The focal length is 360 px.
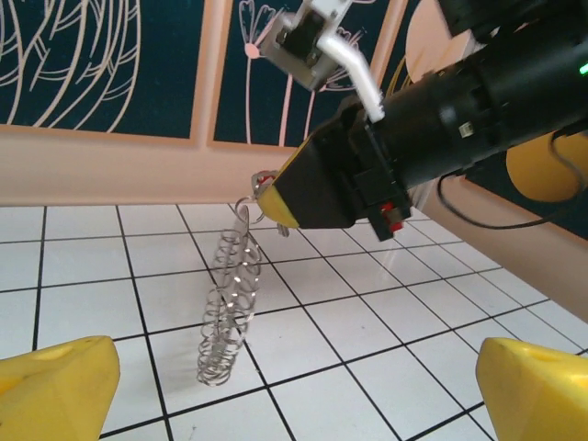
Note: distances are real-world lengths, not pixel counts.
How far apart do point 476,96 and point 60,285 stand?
45.7 cm

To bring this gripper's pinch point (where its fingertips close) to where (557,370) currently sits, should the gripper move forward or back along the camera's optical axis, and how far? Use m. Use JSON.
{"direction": "back", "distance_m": 0.022}

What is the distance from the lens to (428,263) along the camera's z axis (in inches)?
26.89

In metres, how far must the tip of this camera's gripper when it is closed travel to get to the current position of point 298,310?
0.395

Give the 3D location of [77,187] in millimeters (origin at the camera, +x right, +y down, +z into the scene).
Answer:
(-357, -58, 601)

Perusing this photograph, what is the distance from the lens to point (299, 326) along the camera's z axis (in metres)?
0.455

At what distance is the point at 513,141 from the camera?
185 millimetres

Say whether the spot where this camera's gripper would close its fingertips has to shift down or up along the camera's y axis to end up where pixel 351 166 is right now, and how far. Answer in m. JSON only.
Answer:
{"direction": "up", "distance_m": 0.067}

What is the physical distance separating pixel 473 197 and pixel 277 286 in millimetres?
596

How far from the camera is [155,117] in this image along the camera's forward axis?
0.604 meters

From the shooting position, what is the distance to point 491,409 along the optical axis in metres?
0.089

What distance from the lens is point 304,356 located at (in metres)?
0.414

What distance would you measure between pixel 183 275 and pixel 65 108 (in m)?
0.313

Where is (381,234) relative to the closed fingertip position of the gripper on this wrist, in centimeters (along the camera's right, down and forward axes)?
(4.9, -2.7, 10.9)

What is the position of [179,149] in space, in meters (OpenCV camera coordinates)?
(-0.202, -0.131, 0.649)

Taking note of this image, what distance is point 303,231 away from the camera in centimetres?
67.9

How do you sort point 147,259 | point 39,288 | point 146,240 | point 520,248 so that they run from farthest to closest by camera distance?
point 520,248 → point 146,240 → point 147,259 → point 39,288

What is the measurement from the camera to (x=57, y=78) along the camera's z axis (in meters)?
0.517

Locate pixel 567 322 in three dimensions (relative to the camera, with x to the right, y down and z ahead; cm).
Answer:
(46.7, 16.9, 61.1)

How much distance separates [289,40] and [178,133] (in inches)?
19.40

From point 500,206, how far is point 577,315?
260 millimetres

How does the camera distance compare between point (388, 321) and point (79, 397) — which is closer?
point (79, 397)

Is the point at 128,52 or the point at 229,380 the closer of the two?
the point at 229,380

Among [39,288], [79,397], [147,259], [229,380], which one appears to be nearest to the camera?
[79,397]

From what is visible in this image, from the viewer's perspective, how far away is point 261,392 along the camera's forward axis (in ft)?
1.177

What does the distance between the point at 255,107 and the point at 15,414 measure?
2.175 feet
